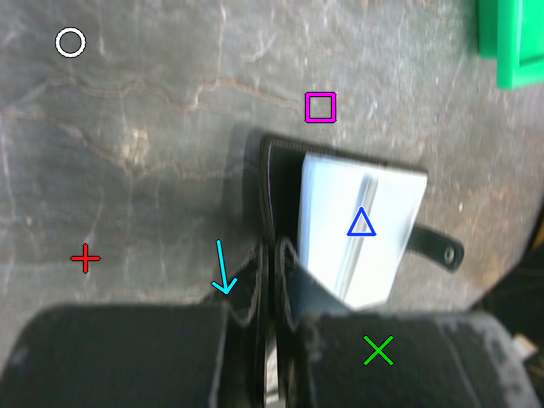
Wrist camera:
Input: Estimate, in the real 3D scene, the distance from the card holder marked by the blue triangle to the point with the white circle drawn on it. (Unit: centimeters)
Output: 15.4cm
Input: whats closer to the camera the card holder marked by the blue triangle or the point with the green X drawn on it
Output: The point with the green X drawn on it
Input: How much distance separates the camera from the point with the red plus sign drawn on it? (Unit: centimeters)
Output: 11.3cm
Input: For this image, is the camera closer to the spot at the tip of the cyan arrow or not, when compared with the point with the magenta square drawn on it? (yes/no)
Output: Yes
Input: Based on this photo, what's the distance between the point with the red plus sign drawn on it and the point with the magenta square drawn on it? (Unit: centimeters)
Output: 11.8cm
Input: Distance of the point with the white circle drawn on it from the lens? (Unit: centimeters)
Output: 9.4cm
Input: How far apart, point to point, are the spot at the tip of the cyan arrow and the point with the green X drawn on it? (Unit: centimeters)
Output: 6.1cm
